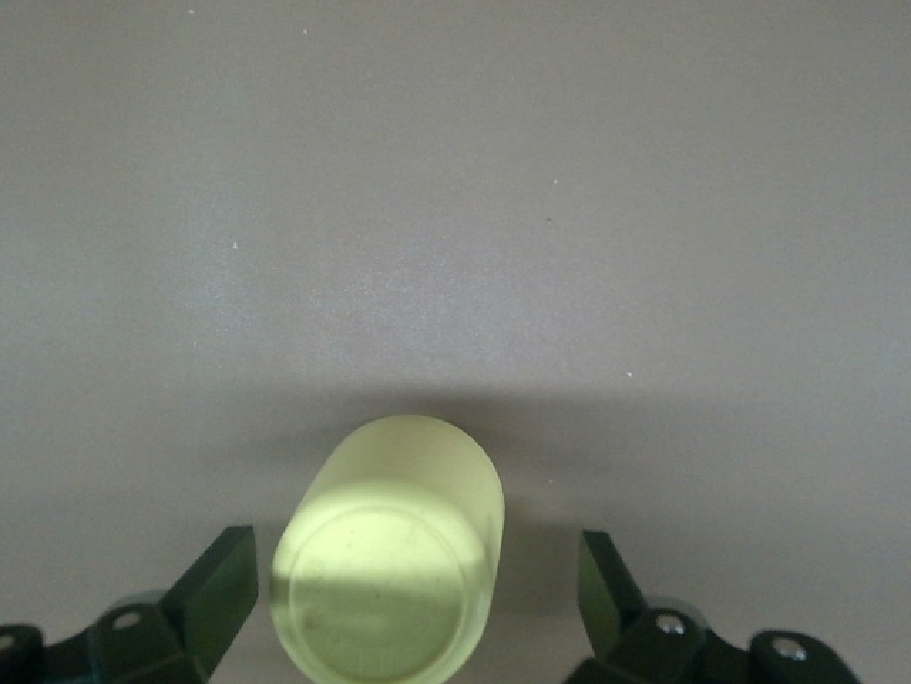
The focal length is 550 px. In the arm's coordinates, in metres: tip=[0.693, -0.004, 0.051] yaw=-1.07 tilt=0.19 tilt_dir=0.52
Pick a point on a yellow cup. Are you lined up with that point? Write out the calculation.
Yellow cup: pixel (387, 555)
Where the gripper would land: (422, 544)
Offset right in the image ≈ -0.006 m
Offset up in the image ≈ 0.006 m
Image right, in the arm's axes = (cos(yaw), sin(yaw)) = (cos(-1.07), sin(-1.07)) = (0.480, -0.877)
Image up, in the arm's axes = (-sin(yaw), cos(yaw)) = (0.877, 0.480)
Move = offset right · image right + offset up · image up = -0.006 · (0.480, -0.877) + 0.006 · (0.877, 0.480) = (0.002, 0.008) m
Target = tip + move = (0.693, -0.004) + (0.002, 0.008) = (0.695, 0.004) m
Distance to move = √(0.002² + 0.008²) = 0.008 m
Lined up (within 0.02 m)? 0.008 < 0.02, so yes
